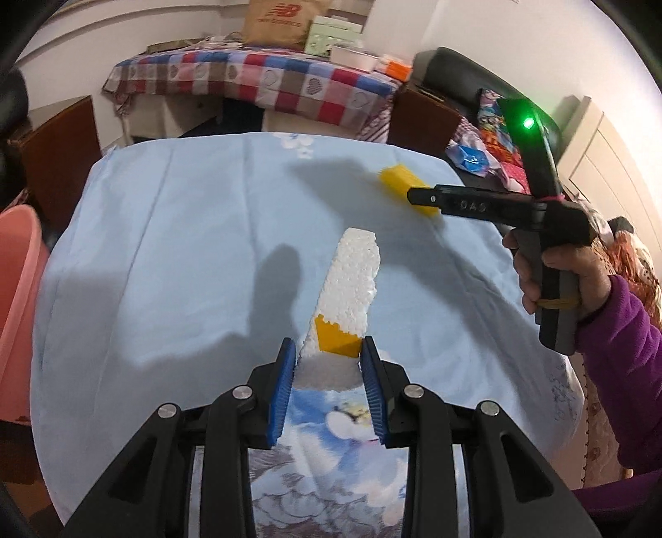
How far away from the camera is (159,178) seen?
20.0cm

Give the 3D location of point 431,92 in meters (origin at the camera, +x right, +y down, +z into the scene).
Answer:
(0.338, -0.621, 0.622)

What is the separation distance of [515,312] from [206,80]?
1079 millimetres

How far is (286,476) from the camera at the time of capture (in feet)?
0.36

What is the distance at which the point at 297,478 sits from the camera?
11.1 centimetres

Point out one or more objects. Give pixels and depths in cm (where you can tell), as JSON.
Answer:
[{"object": "light blue tablecloth", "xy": [166, 248], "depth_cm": 16.8}, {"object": "sleeve", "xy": [404, 180], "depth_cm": 27.2}, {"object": "pink bin", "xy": [17, 290]}]

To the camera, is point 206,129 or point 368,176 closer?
point 368,176

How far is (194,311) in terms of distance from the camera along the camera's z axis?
0.15 metres

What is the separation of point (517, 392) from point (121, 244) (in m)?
0.37

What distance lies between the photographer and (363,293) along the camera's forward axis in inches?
5.15

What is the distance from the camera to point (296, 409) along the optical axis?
0.14 metres

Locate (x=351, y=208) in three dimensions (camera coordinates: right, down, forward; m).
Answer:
(0.022, -0.072, 0.249)

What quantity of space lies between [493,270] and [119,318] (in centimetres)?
36.7

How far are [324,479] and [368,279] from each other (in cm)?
11.8

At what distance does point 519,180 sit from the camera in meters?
0.73

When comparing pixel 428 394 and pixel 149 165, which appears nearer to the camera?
pixel 428 394

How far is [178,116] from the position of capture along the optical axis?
864 mm

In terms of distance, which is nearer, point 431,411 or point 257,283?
point 431,411
